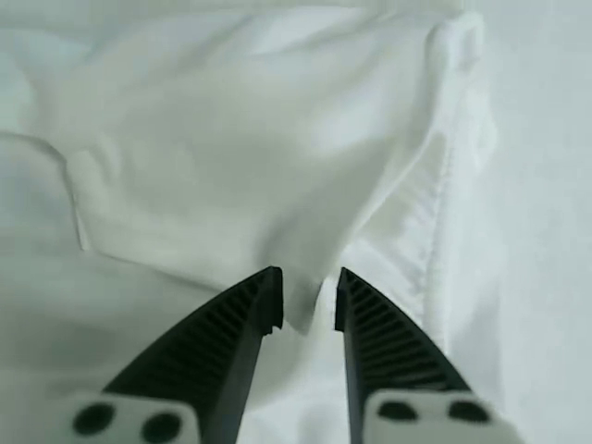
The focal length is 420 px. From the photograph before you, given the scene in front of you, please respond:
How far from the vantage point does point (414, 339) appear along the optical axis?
9.8cm

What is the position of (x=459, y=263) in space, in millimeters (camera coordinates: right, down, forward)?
(67, 19, 167)

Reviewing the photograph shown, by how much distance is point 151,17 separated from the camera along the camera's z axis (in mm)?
156

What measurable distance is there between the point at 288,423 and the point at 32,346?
0.342 ft

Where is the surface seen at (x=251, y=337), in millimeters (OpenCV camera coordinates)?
(-11, 32, 111)

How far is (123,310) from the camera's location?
0.539 ft

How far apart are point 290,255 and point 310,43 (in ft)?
0.26

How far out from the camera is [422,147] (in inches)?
6.00

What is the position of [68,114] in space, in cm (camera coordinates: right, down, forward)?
(-8.0, -3.7, 15.1)

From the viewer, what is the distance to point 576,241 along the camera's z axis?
16.6 centimetres

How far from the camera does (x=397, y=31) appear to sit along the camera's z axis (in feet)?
0.51

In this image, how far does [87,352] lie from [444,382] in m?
0.14

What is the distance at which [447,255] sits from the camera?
0.530ft

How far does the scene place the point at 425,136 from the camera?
15.3cm

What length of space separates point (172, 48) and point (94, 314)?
0.11m

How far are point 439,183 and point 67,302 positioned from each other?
0.15 m

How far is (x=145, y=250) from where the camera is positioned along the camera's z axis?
16.0 centimetres
